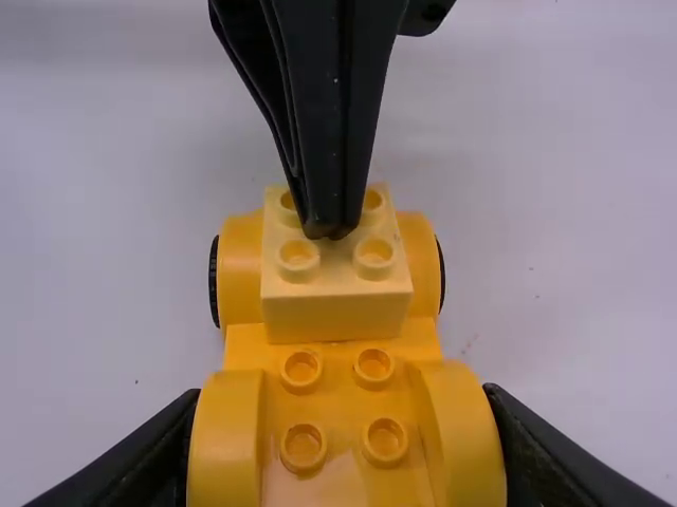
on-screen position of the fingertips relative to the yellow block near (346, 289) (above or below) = below
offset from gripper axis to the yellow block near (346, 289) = right by 1 mm, up by 29 mm
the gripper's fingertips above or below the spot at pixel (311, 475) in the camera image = above
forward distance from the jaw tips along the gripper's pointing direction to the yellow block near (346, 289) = 5 mm
